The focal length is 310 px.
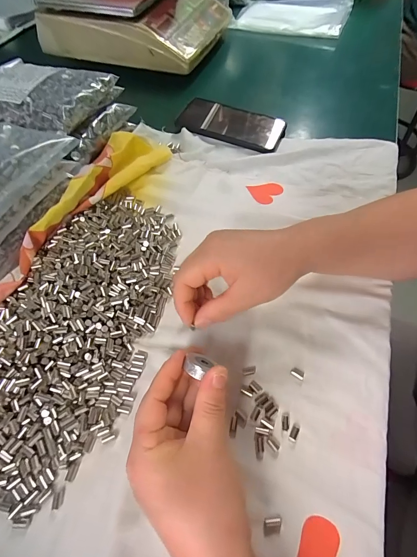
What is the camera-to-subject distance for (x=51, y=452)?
25.1 cm

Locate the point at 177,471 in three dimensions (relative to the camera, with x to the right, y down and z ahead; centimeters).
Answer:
(-1.8, 11.2, 18.8)

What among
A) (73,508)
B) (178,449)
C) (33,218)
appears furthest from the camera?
(33,218)

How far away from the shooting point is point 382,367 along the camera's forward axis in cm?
27.7

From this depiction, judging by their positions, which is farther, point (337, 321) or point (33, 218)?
point (33, 218)

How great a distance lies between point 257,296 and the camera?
24.0 cm

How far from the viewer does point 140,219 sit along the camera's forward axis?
0.375 metres

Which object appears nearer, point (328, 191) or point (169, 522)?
point (169, 522)

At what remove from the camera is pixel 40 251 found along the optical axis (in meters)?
0.340

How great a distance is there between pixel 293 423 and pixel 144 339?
0.150 meters

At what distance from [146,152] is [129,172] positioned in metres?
0.053

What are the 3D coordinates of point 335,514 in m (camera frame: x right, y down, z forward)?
(0.090, 0.166, 0.228)

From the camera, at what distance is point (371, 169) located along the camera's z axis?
1.350 feet

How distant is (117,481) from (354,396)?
201mm

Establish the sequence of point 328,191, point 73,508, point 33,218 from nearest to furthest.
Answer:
point 73,508
point 33,218
point 328,191

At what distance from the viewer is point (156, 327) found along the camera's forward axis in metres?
0.305

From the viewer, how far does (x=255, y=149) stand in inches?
17.39

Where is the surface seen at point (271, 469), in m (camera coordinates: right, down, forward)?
(0.048, 0.144, 0.243)

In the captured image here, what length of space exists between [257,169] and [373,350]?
267 millimetres

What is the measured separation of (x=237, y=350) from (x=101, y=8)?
60.4 centimetres

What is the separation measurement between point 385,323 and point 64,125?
1.342 ft

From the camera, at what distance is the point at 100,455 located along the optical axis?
252 millimetres

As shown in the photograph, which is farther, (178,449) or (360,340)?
(360,340)
